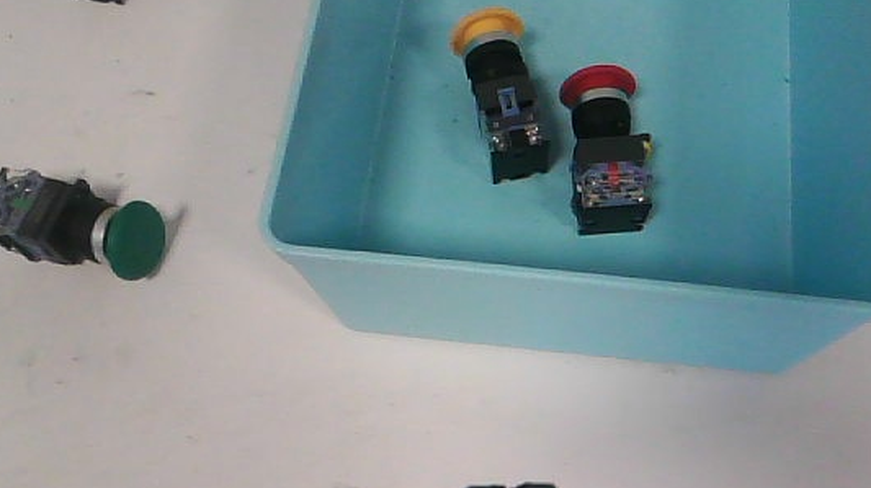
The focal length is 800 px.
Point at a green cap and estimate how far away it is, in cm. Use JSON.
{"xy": [136, 234], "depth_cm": 37.7}
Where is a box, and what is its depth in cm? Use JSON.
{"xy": [775, 242], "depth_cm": 39.3}
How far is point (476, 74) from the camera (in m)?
0.393
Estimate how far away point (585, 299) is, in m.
0.300
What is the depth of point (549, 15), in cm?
44.5
